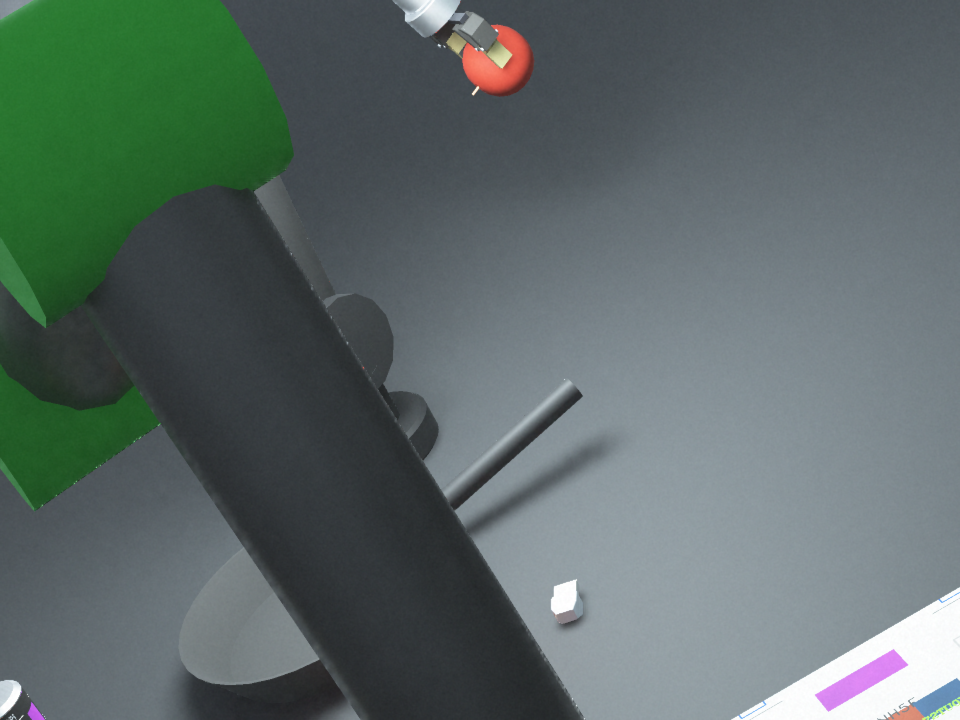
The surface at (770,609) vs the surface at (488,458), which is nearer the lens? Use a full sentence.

Between the surface at (770,609) and the surface at (488,458), the one that comes first in depth is the surface at (770,609).

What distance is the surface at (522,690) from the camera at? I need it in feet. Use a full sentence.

The surface at (522,690) appears at a camera distance of 2.1 ft.

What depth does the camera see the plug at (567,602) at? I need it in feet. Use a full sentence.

The camera sees the plug at (567,602) at a depth of 4.2 ft.

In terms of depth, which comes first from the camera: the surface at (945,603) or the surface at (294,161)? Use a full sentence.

Depth-wise, of the surface at (945,603) and the surface at (294,161), the nearer is the surface at (945,603).

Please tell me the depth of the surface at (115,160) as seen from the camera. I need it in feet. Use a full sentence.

From the lens, the surface at (115,160) is about 1.8 ft away.

